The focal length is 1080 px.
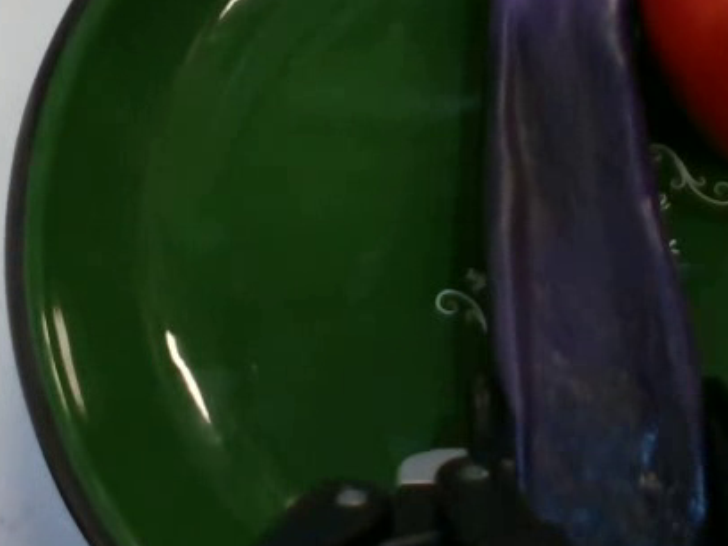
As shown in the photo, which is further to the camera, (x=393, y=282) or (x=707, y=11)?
(x=393, y=282)

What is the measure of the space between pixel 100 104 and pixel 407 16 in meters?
0.075

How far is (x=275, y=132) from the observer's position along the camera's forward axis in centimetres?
24.7

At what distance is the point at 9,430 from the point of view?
0.235 meters

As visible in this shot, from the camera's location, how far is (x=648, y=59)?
23.3cm

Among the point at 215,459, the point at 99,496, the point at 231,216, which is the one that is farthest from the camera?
the point at 231,216

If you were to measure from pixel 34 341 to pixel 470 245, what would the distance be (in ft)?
0.305

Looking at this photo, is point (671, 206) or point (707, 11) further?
point (671, 206)

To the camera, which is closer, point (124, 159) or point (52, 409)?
point (52, 409)

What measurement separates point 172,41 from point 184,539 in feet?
0.354

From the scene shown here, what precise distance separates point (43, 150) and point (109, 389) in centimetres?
4.9

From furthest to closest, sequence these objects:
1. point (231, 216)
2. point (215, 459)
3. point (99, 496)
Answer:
point (231, 216), point (215, 459), point (99, 496)

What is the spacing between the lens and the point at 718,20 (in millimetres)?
200

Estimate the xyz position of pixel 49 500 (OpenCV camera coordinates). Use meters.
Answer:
(-0.065, 0.047, 0.230)

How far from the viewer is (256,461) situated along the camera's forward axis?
22.4 cm

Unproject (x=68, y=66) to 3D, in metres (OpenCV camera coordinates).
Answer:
(-0.059, -0.042, 0.220)

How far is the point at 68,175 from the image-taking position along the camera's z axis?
0.723 ft

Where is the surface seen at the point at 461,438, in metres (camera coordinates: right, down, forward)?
(0.020, 0.035, 0.225)

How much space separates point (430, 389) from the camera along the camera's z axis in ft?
0.751

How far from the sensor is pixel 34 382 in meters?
0.205

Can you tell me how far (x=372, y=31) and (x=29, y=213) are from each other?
0.297 feet

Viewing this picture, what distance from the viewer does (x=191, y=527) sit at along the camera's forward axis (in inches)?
8.11

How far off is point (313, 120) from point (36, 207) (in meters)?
0.066
